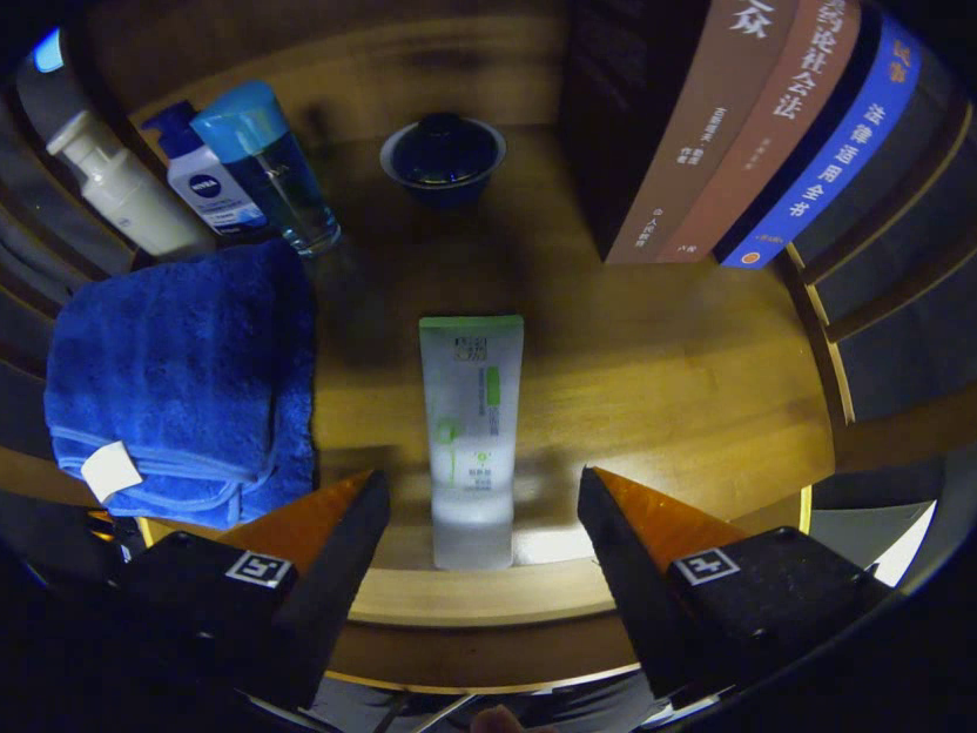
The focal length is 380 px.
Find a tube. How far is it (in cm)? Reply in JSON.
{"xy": [472, 438], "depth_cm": 18.2}
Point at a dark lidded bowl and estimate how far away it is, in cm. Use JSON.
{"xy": [444, 156], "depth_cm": 20.5}
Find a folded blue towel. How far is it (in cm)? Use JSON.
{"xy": [183, 376], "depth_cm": 13.8}
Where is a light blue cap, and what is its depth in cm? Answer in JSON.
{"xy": [242, 122], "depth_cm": 11.8}
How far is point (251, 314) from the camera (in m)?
0.16
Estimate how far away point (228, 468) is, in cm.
12.7
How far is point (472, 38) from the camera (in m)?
0.19
